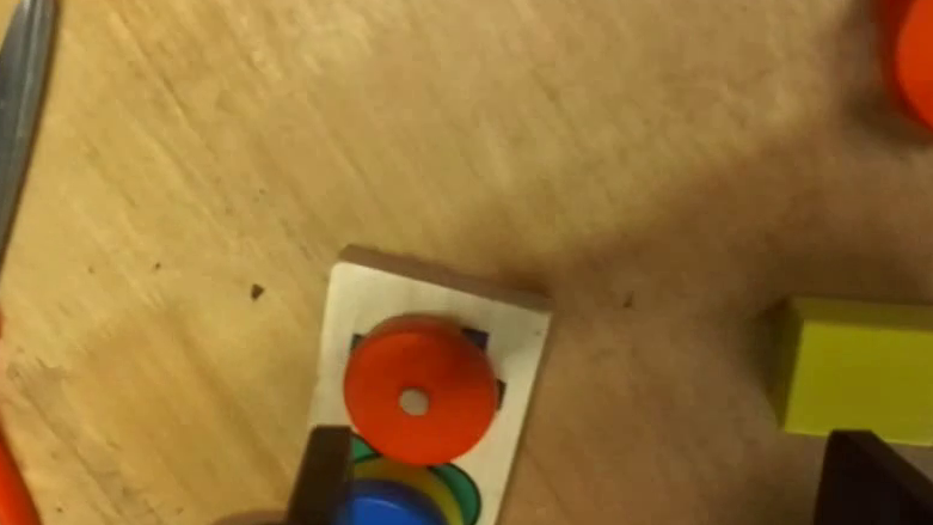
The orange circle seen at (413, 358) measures 4 cm across.
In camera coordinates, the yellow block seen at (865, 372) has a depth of 19 cm.
